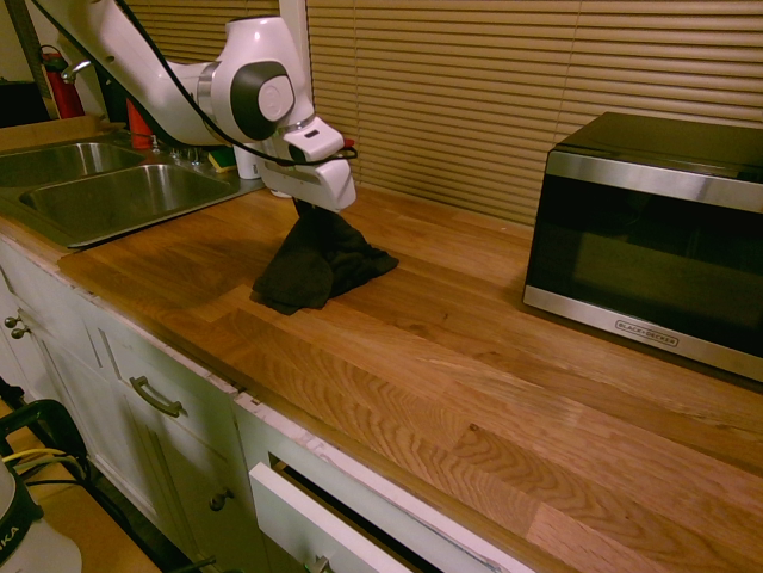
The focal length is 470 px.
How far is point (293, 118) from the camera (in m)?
0.626
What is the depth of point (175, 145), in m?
0.601
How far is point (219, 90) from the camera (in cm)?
52.0
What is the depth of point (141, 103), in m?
0.554
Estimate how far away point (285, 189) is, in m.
0.743
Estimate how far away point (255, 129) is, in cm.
54.5
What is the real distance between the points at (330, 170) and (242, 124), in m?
0.136
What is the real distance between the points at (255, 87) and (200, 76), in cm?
6.6
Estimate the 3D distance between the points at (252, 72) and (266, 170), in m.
0.238
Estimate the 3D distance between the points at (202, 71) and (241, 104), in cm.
6.9
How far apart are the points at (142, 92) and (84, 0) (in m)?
0.141
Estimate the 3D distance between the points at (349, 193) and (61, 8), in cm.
36.0
